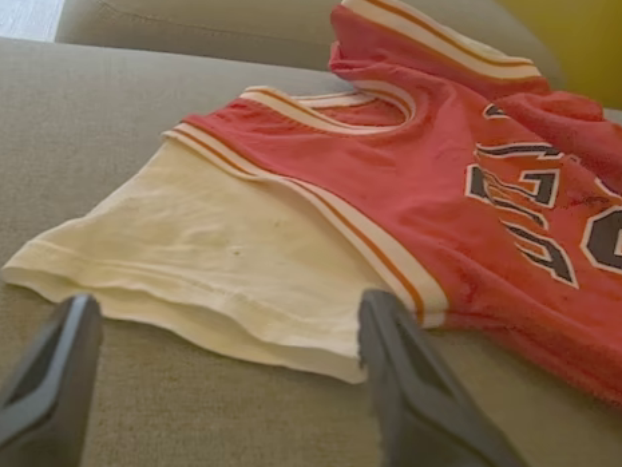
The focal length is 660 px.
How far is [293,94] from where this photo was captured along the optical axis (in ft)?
1.43

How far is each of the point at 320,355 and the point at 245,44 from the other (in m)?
0.48

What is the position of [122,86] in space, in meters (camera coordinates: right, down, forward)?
(-0.113, -0.089, 0.388)

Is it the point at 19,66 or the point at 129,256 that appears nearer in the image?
the point at 129,256

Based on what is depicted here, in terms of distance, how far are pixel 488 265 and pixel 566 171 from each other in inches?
5.12

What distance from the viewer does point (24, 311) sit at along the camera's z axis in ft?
0.73

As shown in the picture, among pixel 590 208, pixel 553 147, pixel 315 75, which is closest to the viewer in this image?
pixel 590 208

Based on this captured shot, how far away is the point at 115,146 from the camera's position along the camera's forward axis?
0.32m

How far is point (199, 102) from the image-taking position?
0.39 meters

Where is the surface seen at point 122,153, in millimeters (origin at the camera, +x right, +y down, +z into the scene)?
(-93, -40, 318)

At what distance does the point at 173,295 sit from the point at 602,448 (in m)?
0.17

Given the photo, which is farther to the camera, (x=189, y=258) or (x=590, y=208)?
(x=590, y=208)

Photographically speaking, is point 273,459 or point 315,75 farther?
point 315,75

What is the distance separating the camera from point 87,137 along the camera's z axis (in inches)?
12.78

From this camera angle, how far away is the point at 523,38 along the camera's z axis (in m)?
0.82

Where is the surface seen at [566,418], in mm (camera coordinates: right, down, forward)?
(93, 68, 252)

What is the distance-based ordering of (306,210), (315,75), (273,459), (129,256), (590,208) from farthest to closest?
(315,75), (590,208), (306,210), (129,256), (273,459)

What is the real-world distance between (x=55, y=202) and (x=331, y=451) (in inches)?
6.16

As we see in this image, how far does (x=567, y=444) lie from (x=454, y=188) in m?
0.13

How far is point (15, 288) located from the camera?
229 mm

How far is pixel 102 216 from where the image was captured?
262 millimetres

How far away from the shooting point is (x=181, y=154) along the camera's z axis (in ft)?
1.04

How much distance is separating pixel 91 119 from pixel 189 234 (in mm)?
112
